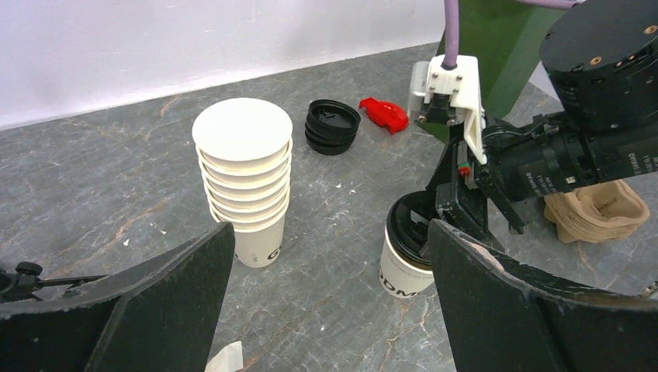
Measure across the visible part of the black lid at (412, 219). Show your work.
Real span ≈ 7.5 cm
Opposite edges: (406, 257), (417, 191)
Apparent span = √((417 − 406)² + (257 − 191)²) = 67 px
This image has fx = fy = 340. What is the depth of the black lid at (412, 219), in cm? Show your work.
Distance from the camera = focal length × real span / apparent span = 340 × 7.5 / 67 = 38.1 cm
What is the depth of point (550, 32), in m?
0.190
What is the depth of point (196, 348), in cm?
10.7
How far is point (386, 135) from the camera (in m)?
0.644
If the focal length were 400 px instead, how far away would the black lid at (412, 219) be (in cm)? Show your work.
Distance from the camera = focal length × real span / apparent span = 400 × 7.5 / 67 = 44.8 cm
